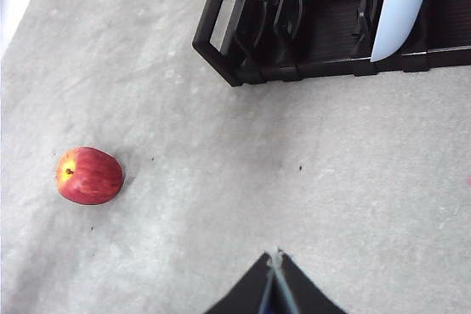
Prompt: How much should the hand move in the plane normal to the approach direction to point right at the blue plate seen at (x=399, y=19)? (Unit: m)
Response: Aligning the claw with the blue plate seen at (x=399, y=19) in the gripper's own frame takes 0.086 m right and 0.085 m up.

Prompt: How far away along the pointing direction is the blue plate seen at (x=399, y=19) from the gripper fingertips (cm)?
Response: Around 18.4 cm forward.

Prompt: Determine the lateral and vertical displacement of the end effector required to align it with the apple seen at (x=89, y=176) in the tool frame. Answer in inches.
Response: In the gripper frame, pointing the fingers straight at the apple seen at (x=89, y=176) calls for a shift of 8.9 in left and 3.3 in down.

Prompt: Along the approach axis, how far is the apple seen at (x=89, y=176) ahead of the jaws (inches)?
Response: Approximately 12.6 in.

